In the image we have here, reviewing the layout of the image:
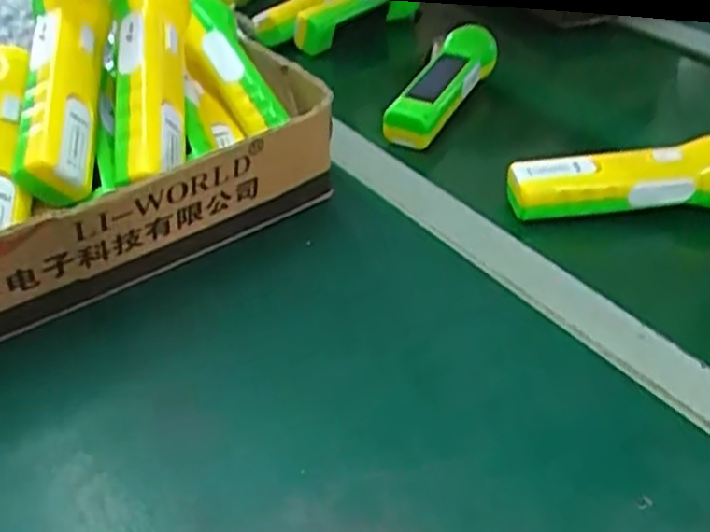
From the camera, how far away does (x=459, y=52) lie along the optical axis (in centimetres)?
75.4

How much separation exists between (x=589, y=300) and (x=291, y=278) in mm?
209

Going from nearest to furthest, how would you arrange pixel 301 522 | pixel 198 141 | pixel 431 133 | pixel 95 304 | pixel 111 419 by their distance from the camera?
pixel 301 522 → pixel 111 419 → pixel 95 304 → pixel 198 141 → pixel 431 133

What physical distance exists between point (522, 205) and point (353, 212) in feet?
0.420

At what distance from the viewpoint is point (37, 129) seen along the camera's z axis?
0.493 metres

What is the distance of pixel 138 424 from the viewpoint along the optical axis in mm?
418

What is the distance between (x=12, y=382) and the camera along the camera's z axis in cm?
44.2

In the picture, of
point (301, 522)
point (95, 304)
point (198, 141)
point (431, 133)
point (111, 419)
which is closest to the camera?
point (301, 522)

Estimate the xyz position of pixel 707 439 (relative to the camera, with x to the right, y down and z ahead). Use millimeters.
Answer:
(189, 93, 401)

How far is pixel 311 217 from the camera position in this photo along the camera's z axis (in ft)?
1.899

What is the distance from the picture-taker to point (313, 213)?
579 millimetres

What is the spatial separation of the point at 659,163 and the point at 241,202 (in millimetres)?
319

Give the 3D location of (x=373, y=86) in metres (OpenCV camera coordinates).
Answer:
(0.027, -0.264, 1.090)

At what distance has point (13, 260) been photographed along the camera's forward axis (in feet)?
1.373

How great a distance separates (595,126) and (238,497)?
1.082m

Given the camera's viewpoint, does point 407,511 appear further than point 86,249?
No

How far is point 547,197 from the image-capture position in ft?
1.863

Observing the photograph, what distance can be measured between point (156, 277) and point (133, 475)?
0.161 m

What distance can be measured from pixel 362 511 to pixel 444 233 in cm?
22.8

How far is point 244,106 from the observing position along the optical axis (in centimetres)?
58.9

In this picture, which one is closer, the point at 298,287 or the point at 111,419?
the point at 111,419

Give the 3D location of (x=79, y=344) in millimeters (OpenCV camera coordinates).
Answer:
(-175, 50, 469)

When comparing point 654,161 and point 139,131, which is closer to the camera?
point 139,131
